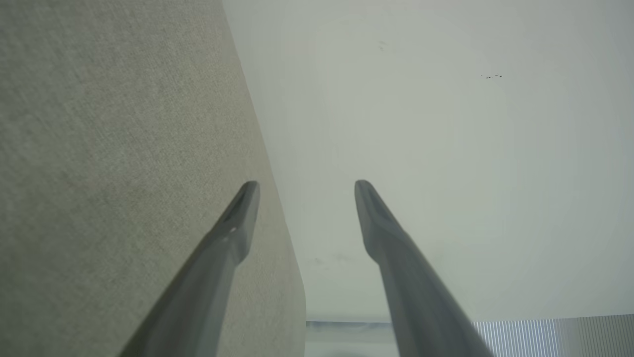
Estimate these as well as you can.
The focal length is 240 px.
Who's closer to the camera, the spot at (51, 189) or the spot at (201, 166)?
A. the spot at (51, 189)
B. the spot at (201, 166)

A.

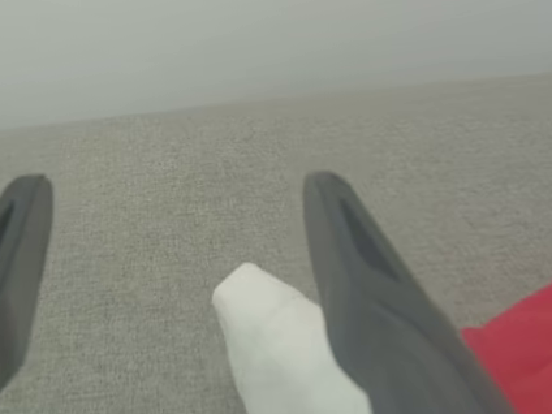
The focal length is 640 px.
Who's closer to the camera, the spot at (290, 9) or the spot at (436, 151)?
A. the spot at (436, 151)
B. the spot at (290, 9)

A.

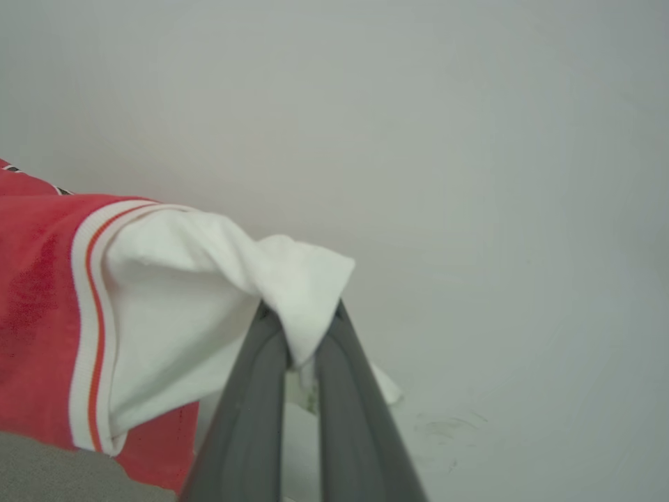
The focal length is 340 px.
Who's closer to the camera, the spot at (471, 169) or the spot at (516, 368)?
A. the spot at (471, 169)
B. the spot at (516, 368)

A.

